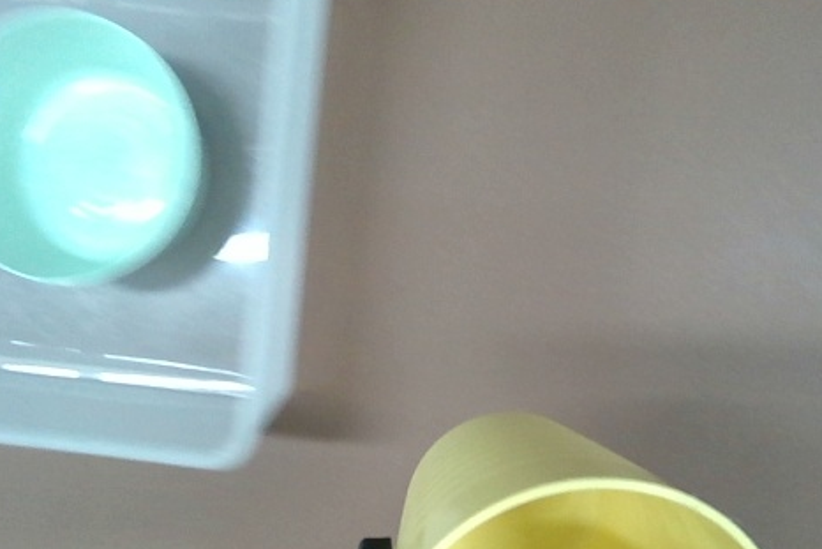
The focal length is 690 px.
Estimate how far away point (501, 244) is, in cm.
34.7
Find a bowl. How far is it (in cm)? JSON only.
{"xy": [62, 138], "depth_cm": 34.5}
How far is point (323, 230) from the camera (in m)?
0.347
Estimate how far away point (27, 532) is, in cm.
36.3
